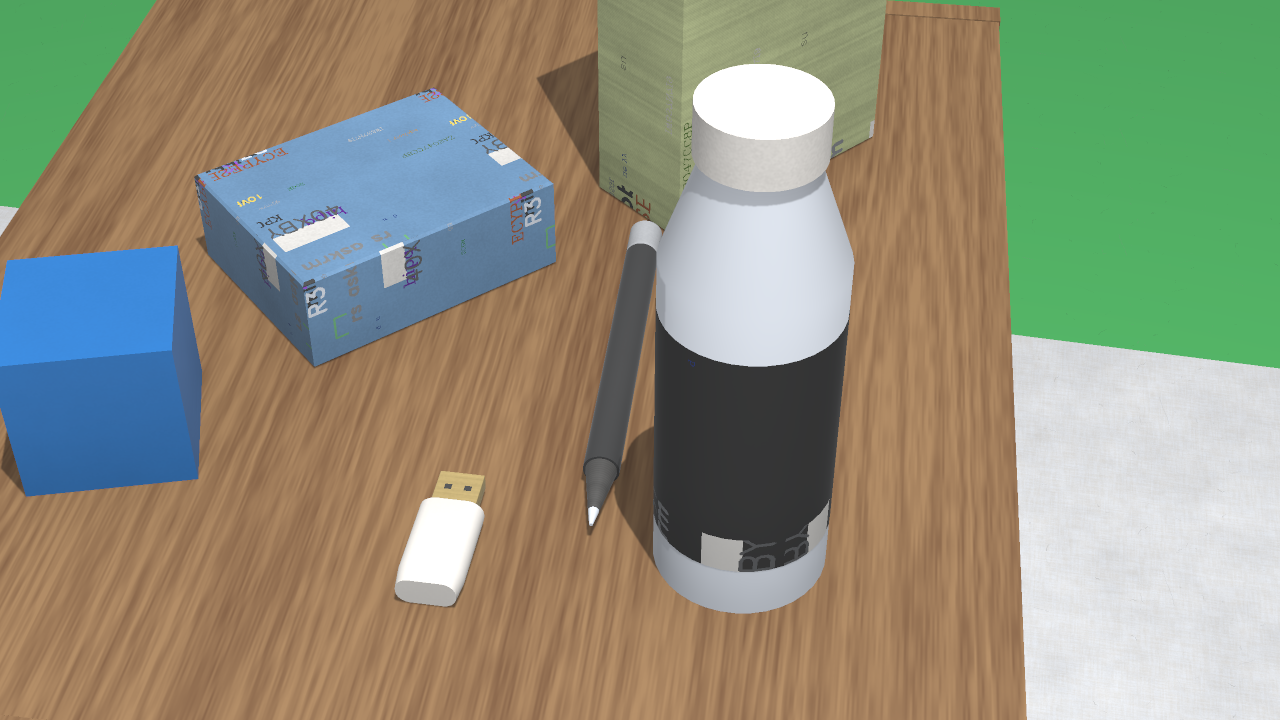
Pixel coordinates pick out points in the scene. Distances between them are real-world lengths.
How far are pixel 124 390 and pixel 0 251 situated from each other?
0.418 ft

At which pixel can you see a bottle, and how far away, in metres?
(750, 345), 0.406 metres

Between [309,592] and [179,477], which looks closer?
[309,592]

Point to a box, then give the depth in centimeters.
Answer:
(376,223), 53.5 centimeters

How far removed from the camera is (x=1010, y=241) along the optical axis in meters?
2.888

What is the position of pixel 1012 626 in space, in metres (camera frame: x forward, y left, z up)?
(0.458, -0.092, -0.066)

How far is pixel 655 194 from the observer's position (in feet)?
1.899

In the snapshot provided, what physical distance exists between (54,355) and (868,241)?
0.818 feet

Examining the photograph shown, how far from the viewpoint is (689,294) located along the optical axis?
405 millimetres

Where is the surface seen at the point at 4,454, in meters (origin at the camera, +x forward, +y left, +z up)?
(0.504, 0.173, -0.026)

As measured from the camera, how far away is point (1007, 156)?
307.0 cm

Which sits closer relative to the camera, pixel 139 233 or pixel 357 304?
pixel 357 304

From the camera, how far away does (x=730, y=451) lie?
42.7cm

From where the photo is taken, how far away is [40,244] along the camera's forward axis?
57.8cm

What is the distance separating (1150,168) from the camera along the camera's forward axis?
3044 millimetres

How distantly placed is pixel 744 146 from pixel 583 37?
306 millimetres

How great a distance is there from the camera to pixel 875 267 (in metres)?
0.570

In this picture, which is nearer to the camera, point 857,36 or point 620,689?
point 620,689

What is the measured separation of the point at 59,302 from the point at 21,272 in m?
0.018
